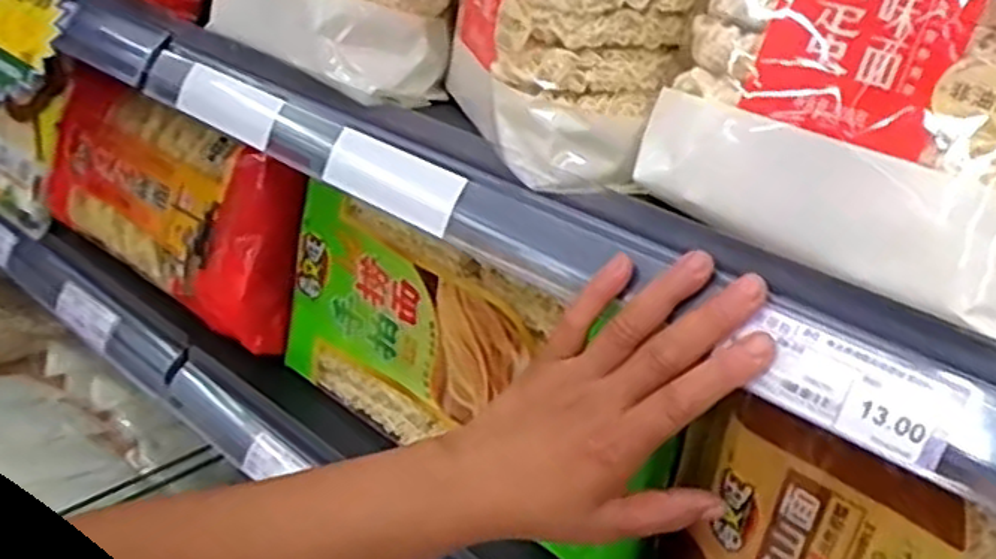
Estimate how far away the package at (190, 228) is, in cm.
80.8
